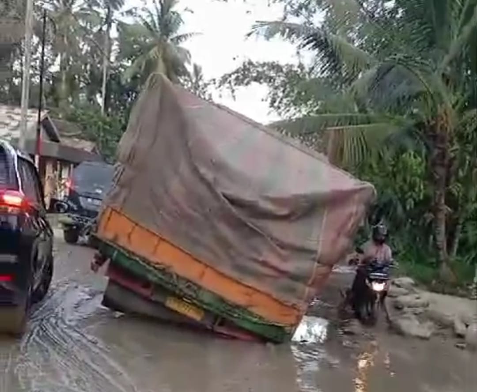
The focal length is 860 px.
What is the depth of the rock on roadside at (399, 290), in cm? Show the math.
Endpoints: (389, 287), (409, 293)
Physical size ≈ 35.4 cm
Apparent size = √((409 - 389)² + (293 - 287)²) = 21 px
Depth = focal length · physical size / apparent size = 860 · 35.4 / 21 = 1449.7 cm
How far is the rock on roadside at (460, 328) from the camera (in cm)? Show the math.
Endpoints: (460, 318), (460, 336)
Physical size ≈ 26.1 cm
Apparent size = 336 - 318 = 18 px
Depth = focal length · physical size / apparent size = 860 · 26.1 / 18 = 1247.0 cm
